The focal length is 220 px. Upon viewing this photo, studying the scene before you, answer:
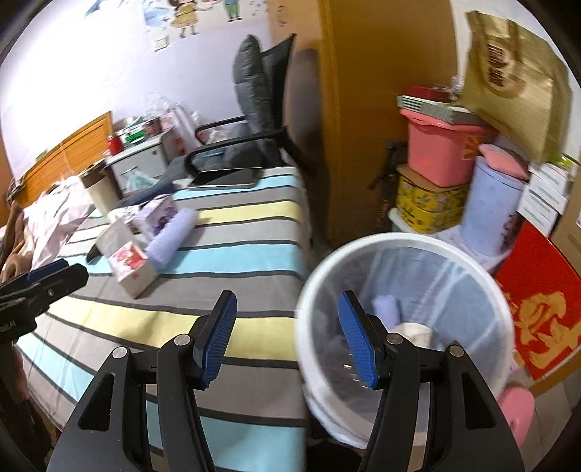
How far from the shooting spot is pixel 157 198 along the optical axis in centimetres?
32.2

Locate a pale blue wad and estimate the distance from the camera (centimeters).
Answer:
[387, 307], 27.8 centimeters

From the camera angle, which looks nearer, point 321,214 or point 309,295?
point 309,295

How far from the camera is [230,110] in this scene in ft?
3.604

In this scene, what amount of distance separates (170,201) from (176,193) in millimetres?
132

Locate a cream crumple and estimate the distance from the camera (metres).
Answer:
(414,334), 0.246 metres

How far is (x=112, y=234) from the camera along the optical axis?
0.266 m

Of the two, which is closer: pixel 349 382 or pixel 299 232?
pixel 349 382

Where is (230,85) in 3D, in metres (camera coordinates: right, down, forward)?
(-0.310, -0.879, 1.021)

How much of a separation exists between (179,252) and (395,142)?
27.26 inches

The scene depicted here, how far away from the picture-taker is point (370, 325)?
0.084m

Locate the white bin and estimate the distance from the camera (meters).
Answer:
(309,349), 0.166 meters

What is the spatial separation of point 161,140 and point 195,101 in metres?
0.450

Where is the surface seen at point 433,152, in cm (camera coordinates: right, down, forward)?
(42.1, -25.0, 49.7)

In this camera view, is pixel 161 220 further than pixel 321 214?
No

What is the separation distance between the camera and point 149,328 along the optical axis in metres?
0.198

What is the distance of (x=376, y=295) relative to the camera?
0.962 ft

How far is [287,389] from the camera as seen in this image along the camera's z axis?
148mm

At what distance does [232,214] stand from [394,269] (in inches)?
10.05

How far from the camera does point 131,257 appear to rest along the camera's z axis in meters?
0.242
